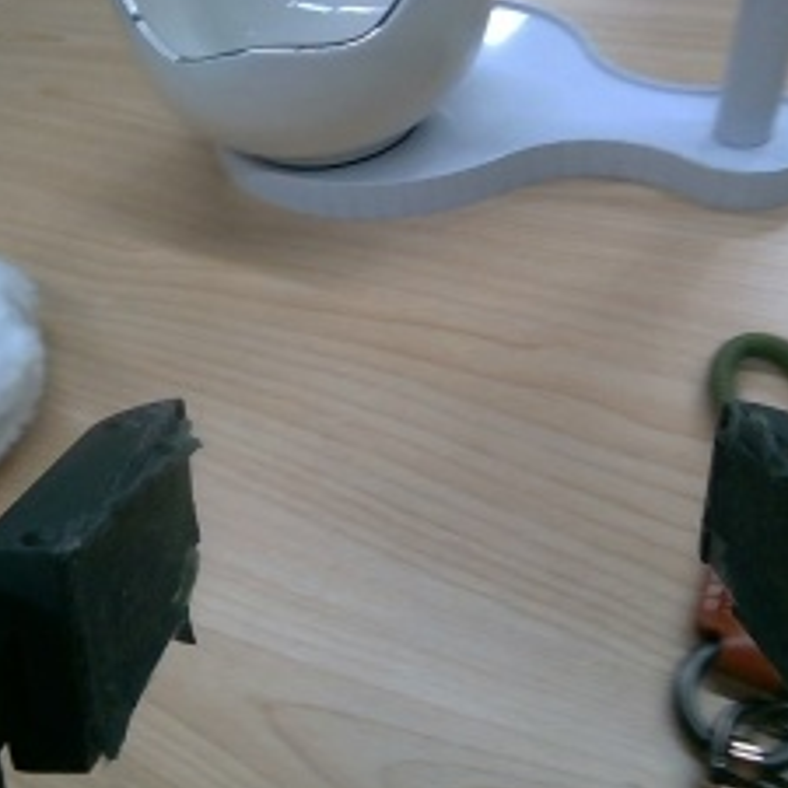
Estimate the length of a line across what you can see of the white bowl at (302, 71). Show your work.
Physical span: about 10.5 cm
Edges: (152, 75), (460, 75)
Span in the image = 460 - 152 = 308 px
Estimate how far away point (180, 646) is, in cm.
18.5
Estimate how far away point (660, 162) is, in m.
0.27
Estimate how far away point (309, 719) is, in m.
0.17
